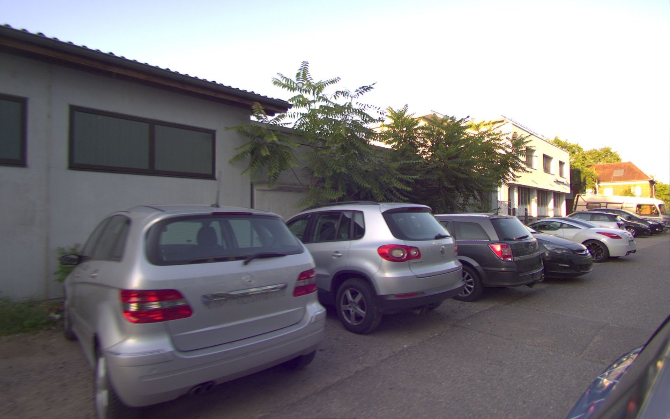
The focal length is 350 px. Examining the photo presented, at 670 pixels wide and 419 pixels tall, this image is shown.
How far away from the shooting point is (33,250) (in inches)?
207

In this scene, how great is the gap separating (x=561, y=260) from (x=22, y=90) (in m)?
9.95

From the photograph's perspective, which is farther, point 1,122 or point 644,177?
point 644,177

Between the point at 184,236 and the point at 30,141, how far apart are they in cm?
464

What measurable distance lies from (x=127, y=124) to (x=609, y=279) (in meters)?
10.1

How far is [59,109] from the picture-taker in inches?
216

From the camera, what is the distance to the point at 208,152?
23.5ft

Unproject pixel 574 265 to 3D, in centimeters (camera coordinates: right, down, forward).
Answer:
(498, 118, 705)

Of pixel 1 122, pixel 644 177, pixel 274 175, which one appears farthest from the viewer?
pixel 644 177

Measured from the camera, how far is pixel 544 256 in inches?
245

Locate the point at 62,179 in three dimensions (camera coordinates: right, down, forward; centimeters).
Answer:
(-427, -39, 552)

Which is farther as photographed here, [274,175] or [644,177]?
[644,177]

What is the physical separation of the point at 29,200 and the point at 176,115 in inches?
106

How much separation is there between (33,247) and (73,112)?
6.94 ft

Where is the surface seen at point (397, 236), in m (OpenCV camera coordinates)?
(0.81, 0.36, 4.16)

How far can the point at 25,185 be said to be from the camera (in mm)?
5219

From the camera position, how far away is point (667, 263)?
9756 mm

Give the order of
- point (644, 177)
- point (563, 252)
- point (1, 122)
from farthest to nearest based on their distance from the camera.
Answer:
point (644, 177) → point (563, 252) → point (1, 122)

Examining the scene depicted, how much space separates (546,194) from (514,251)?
37.9 m

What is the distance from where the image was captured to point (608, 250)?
406 inches

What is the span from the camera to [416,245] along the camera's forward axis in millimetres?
4116

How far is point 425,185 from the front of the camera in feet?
36.2

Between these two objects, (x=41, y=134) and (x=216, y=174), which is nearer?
(x=41, y=134)
